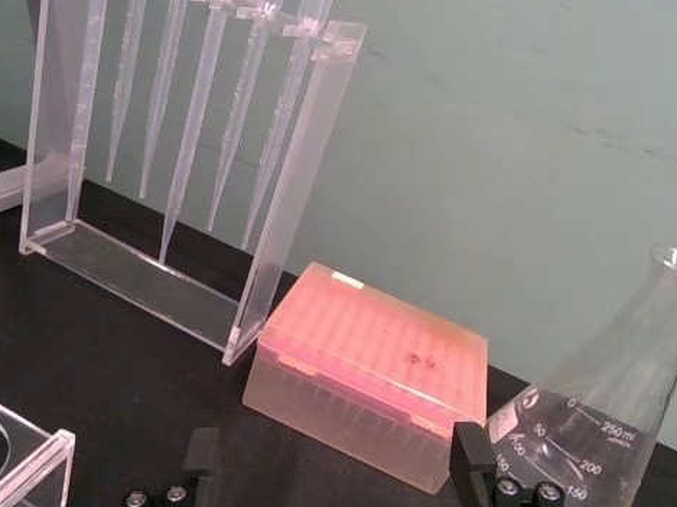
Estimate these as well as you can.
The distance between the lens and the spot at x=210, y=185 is 74.9 cm.
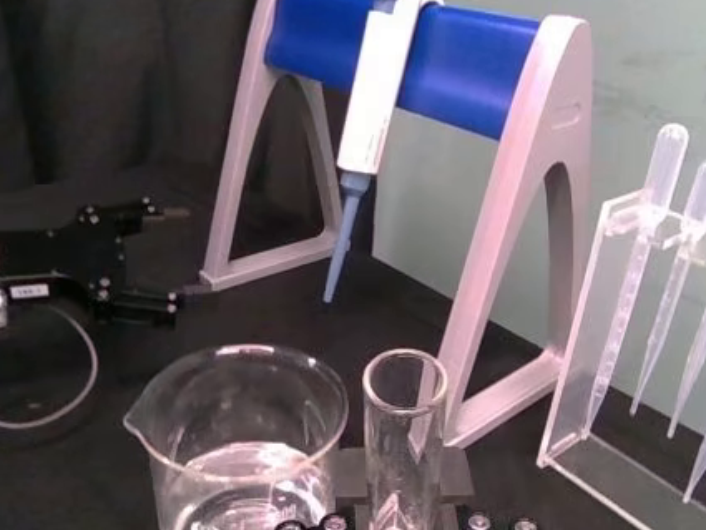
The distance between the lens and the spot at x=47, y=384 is 47.3 cm.
